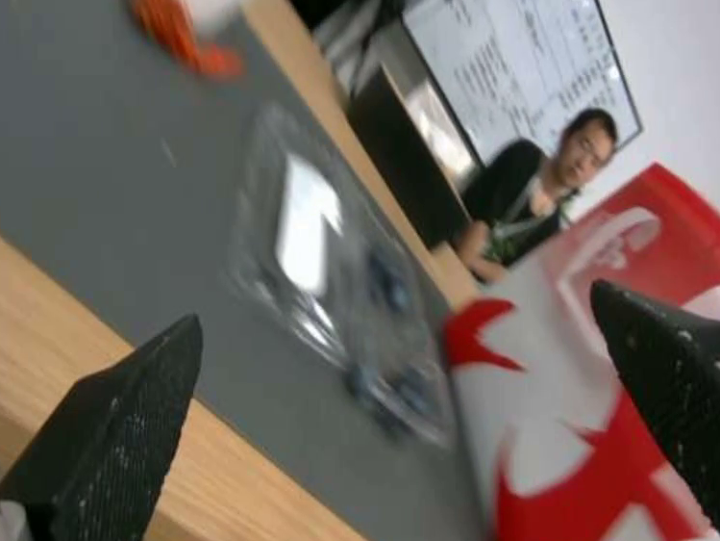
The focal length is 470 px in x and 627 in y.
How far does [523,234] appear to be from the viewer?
84.06 inches

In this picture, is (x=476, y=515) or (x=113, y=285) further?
(x=476, y=515)

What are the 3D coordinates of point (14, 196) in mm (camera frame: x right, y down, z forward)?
(-141, -23, 189)

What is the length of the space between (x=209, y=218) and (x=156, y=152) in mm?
42

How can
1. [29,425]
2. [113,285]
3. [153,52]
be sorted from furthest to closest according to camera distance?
1. [153,52]
2. [113,285]
3. [29,425]

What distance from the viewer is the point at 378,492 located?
31.9cm

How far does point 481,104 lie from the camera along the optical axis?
282.2cm

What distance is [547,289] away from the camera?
52.5cm

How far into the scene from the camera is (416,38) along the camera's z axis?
2609mm

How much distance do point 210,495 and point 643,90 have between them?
125.37 inches

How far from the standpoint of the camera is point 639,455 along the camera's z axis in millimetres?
390

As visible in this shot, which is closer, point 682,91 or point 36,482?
point 36,482

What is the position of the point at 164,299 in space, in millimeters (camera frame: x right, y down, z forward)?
(-98, 11, 234)

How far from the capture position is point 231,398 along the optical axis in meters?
0.241

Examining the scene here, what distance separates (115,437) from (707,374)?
0.102 metres

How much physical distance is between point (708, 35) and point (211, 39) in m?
3.141

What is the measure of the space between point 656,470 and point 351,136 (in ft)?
1.593

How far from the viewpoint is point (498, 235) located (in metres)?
2.109

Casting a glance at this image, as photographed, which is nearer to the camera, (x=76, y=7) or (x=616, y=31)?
(x=76, y=7)

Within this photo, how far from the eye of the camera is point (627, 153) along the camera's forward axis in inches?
114.07

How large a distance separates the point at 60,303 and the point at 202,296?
8.0cm

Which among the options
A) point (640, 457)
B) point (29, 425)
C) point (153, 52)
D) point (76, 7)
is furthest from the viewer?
point (640, 457)

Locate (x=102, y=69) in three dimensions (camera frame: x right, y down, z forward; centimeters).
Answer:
(-15.1, -8.8, 27.2)
